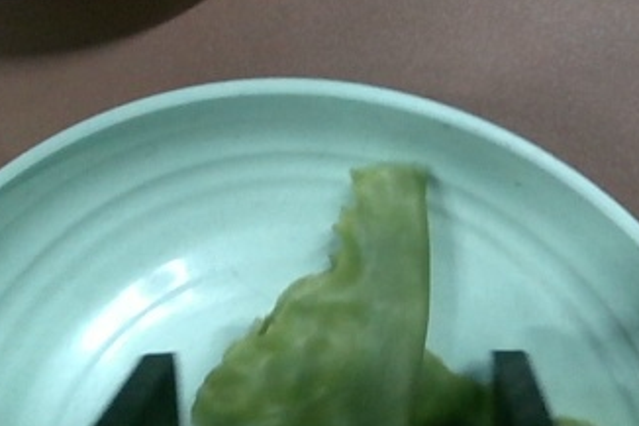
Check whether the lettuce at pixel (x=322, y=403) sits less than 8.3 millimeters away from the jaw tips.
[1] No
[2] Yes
1
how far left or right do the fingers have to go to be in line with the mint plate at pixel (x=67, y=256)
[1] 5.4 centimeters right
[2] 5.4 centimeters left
2
